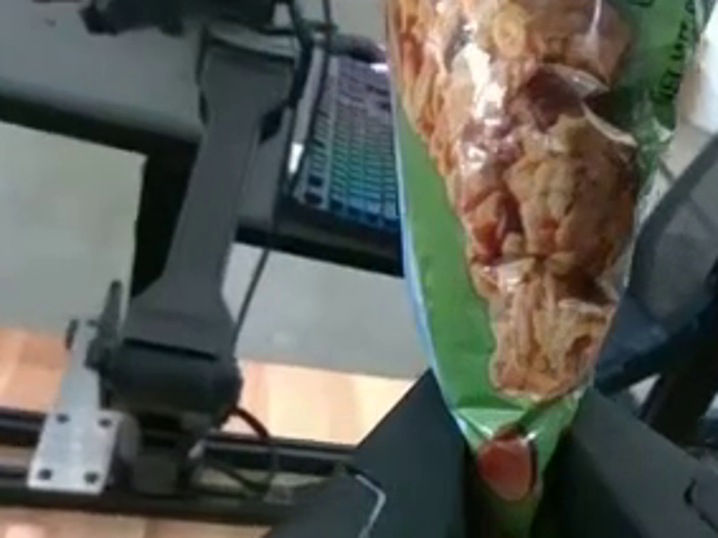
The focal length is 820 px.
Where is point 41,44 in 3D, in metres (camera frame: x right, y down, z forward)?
(-0.321, -0.229, 0.857)

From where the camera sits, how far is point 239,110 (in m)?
0.632

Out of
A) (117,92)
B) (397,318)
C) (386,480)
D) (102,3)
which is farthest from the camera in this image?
(397,318)

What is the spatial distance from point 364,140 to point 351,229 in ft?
0.599

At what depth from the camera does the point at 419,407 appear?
90 mm

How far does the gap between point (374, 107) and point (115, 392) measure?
2.090 ft

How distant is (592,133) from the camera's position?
0.241 feet

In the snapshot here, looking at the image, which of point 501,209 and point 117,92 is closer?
point 501,209

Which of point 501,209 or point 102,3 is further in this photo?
point 102,3

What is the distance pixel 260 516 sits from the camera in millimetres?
616

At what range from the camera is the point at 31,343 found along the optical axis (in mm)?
708

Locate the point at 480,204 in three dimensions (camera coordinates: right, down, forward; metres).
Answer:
(0.012, -0.006, 0.078)

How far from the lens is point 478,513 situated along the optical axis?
0.081m

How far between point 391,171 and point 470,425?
2.834 feet

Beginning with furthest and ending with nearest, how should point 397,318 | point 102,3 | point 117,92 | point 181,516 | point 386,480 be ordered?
point 397,318, point 117,92, point 181,516, point 102,3, point 386,480

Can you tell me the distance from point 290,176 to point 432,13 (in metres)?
0.791

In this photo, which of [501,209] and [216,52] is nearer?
[501,209]

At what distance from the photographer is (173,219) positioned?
811 millimetres

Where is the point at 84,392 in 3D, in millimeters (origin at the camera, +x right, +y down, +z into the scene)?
(-211, 95, 657)

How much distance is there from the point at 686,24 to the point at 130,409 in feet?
1.666

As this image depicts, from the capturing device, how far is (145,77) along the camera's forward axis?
2.823 feet

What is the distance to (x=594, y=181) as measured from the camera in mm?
74

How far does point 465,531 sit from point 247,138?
565 mm
